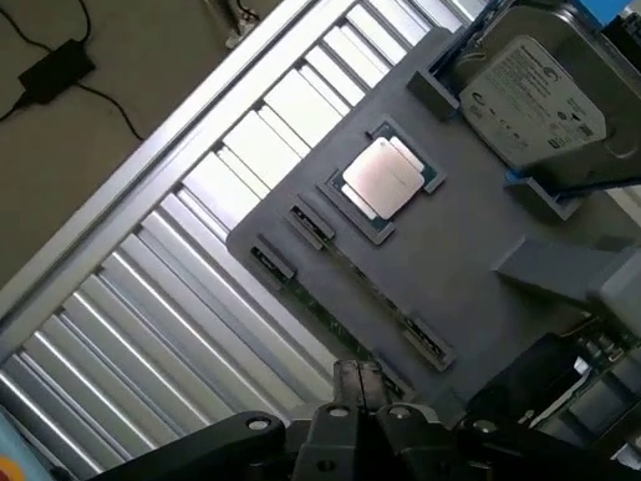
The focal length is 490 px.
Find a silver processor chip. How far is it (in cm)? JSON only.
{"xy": [385, 176], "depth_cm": 31.2}
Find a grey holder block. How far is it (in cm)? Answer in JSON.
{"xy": [469, 242], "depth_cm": 32.6}
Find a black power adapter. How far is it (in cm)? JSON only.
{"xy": [56, 70], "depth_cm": 117.2}
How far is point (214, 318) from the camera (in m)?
0.34
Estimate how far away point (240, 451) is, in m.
0.10
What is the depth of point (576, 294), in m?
0.22
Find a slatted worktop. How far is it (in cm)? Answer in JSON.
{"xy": [169, 268], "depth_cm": 34.0}
